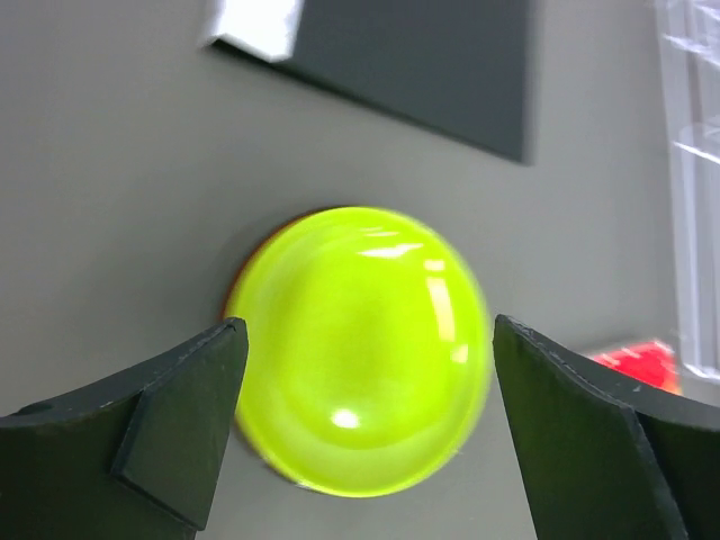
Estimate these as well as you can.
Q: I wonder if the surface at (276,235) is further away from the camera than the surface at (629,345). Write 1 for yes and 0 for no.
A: 0
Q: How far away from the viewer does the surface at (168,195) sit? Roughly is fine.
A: approximately 23cm
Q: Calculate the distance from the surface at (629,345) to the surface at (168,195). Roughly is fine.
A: approximately 33cm
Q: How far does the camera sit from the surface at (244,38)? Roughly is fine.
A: approximately 25cm
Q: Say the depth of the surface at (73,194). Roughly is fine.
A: approximately 22cm
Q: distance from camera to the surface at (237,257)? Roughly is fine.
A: approximately 24cm
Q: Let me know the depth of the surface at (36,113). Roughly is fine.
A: approximately 22cm
